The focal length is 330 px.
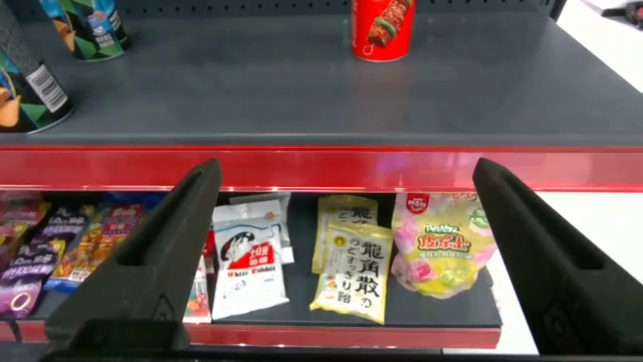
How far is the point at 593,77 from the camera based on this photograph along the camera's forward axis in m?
0.336

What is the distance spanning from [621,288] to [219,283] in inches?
24.58

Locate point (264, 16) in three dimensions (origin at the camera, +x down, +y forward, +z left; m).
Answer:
(-0.246, 0.491, 0.086)

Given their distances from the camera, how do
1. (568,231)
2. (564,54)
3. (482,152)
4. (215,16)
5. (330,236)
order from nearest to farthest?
(568,231)
(482,152)
(564,54)
(215,16)
(330,236)

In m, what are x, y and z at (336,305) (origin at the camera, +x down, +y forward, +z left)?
(0.222, 0.591, -0.024)

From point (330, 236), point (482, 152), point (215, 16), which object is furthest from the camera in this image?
point (330, 236)

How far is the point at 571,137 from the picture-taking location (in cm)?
26.6

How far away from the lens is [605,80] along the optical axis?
33.2cm

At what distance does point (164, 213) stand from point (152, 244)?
11mm

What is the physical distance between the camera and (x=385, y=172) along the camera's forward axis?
0.896ft

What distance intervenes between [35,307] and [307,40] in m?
0.700

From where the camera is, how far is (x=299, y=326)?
1.929 ft

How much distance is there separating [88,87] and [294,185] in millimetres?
258

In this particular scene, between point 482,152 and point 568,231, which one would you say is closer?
point 568,231

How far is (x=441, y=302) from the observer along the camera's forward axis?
2.008 ft

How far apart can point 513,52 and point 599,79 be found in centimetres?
8.9

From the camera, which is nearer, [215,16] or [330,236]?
[215,16]

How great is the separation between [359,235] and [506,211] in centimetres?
58.3

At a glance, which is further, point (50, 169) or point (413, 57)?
point (413, 57)

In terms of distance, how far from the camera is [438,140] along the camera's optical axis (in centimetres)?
26.8

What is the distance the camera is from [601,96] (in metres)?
0.311

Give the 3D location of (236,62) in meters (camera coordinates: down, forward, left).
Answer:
(-0.138, 0.384, 0.100)

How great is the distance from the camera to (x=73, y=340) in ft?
0.204
